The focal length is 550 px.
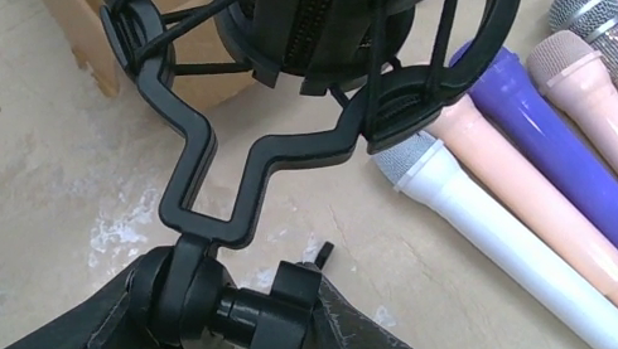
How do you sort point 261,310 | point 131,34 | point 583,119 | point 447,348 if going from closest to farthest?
point 261,310, point 131,34, point 447,348, point 583,119

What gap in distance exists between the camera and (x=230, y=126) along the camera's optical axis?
1.481 ft

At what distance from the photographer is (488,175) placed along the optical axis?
416 mm

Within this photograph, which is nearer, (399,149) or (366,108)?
(366,108)

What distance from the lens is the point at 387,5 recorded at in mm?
126

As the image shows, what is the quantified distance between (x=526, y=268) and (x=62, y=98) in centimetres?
39.3

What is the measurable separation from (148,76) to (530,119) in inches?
14.14

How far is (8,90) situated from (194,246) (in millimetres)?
427

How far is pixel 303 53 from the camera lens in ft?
0.48

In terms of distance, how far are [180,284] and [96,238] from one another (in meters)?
0.34

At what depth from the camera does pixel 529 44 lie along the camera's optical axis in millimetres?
485

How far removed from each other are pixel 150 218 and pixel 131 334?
0.34 meters

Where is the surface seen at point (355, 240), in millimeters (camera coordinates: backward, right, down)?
(-425, 34, 51)

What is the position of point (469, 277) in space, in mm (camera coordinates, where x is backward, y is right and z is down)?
(-420, 119, 78)

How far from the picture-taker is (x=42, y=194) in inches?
16.82

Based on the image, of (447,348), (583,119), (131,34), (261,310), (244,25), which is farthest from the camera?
(583,119)

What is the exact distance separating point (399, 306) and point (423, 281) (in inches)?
1.05

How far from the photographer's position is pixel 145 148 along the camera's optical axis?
1.452ft

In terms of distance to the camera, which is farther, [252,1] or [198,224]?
[252,1]

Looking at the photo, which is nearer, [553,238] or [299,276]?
[299,276]

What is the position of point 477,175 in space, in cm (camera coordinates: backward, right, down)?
(-42.2, 12.5, 0.1)

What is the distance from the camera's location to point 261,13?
0.451 feet

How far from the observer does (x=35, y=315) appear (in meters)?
0.40
